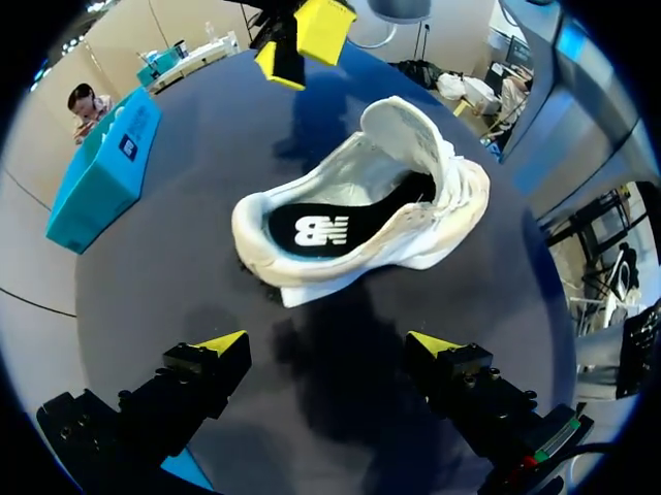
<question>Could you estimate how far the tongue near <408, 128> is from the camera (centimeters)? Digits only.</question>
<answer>11.2</answer>
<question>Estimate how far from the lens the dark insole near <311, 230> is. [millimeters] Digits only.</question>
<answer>171</answer>
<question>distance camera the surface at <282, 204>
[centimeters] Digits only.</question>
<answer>16.8</answer>
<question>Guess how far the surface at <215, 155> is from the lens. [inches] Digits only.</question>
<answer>12.2</answer>
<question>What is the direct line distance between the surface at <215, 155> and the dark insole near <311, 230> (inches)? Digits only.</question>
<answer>10.7</answer>
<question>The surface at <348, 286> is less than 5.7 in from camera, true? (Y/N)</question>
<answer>N</answer>
